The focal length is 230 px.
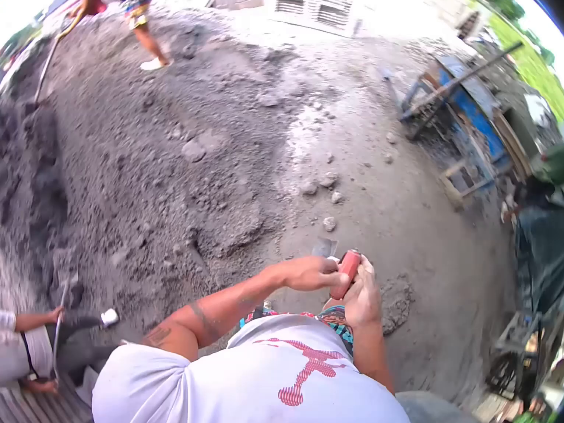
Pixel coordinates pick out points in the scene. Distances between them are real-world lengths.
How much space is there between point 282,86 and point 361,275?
1976 millimetres

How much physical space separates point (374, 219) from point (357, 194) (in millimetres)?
241

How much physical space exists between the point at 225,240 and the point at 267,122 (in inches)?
39.49

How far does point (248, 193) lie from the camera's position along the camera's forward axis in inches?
61.32

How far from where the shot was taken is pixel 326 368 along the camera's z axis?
247 mm

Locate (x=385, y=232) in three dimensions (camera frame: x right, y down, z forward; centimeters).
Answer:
(83.0, 16.3, 169.5)

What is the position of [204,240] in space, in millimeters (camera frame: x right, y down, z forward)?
(-513, 191, 1439)

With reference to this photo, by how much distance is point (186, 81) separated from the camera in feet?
5.216

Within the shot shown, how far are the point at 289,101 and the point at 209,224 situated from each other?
1.340 m

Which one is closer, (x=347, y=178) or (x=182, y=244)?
(x=182, y=244)

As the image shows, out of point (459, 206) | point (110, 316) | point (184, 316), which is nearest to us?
point (184, 316)

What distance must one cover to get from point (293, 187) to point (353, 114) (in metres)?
0.993

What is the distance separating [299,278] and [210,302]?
0.171 meters

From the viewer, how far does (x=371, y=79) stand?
2077mm

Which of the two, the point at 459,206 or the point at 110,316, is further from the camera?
the point at 459,206

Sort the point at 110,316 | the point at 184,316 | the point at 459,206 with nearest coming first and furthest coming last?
1. the point at 184,316
2. the point at 110,316
3. the point at 459,206

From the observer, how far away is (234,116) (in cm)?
157.6

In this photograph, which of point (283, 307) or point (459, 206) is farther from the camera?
point (459, 206)

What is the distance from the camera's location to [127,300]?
1.333 meters

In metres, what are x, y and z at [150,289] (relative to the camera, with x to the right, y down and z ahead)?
(-0.955, 0.568, 1.394)

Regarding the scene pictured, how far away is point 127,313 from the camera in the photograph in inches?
53.00

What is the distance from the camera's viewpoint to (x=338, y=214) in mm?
1717

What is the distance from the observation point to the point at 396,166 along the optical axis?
1853 mm
